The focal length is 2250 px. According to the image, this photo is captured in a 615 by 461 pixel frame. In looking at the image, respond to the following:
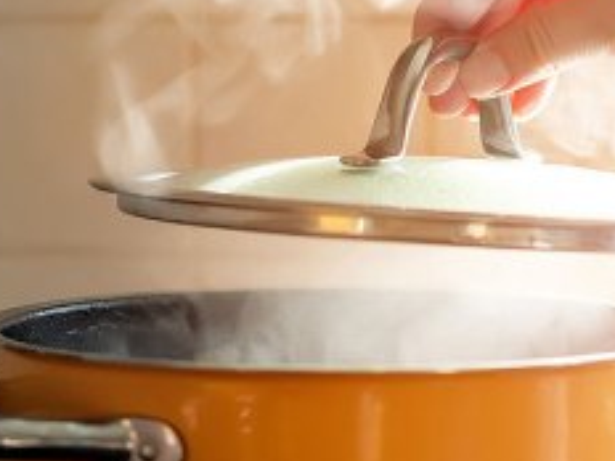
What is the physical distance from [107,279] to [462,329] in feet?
1.36

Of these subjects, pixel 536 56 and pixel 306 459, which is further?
pixel 536 56

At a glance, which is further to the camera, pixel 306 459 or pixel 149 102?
pixel 149 102

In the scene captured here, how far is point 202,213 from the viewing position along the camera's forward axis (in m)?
0.80

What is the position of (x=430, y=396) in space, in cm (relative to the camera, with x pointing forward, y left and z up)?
(74, -4, -5)

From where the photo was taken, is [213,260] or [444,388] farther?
[213,260]

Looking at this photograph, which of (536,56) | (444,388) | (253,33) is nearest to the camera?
(444,388)

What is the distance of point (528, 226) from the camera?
0.77m

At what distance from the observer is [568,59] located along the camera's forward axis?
905mm

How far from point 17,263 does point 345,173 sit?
1.87ft

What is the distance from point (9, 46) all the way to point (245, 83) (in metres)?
0.15

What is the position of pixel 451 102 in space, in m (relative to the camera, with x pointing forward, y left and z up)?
(0.96, -0.06, 0.05)

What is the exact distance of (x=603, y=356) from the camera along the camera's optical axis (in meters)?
0.77

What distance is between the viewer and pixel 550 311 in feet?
3.11

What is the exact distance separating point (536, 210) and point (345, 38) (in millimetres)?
532

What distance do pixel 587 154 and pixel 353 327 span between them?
0.32 meters

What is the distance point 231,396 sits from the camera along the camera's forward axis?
0.74m

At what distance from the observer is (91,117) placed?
134cm

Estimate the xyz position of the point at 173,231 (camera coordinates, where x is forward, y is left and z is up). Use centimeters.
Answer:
(133, 8, 0)

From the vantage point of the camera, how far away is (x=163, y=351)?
3.20 ft

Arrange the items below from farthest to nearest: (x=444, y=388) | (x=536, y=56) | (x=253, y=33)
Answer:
(x=253, y=33)
(x=536, y=56)
(x=444, y=388)

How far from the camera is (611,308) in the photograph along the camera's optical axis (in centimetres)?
93

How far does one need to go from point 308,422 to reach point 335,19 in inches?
23.0
